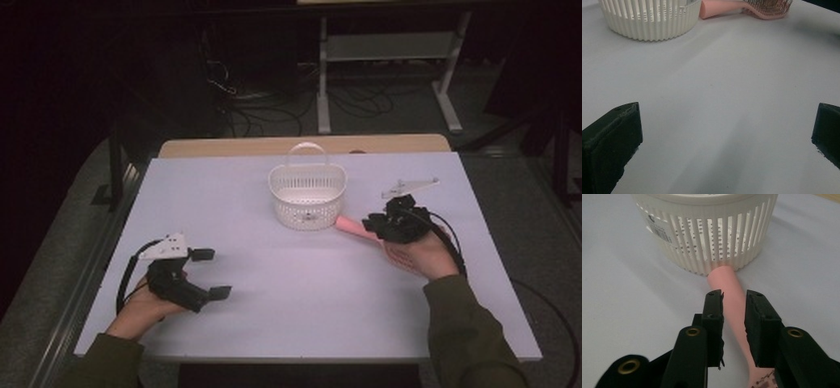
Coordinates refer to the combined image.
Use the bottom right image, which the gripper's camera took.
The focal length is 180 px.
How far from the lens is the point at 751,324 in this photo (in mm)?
84

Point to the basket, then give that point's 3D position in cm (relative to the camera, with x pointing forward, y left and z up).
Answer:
[707,233], at (14.7, 0.3, 4.8)

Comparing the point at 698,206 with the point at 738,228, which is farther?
the point at 738,228

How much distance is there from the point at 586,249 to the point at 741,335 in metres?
0.248

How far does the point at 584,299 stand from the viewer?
0.207 m

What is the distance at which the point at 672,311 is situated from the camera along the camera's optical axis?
0.616ft

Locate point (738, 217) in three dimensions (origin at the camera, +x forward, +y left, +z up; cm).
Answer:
(14.9, -2.4, 6.3)

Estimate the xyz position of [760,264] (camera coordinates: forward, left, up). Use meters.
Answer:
(0.210, -0.060, 0.033)

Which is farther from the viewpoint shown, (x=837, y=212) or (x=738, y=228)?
(x=837, y=212)

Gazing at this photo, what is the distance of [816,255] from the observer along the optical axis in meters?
0.210

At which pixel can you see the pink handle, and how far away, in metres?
[729, 287], 0.168 metres

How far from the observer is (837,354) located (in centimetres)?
15.1

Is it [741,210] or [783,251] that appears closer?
[741,210]

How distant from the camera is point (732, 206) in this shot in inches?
5.10

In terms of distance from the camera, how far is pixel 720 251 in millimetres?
171

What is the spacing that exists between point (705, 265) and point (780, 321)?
127mm

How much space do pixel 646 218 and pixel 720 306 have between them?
0.134 metres

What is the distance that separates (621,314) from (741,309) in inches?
5.13

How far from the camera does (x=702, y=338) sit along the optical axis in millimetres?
67
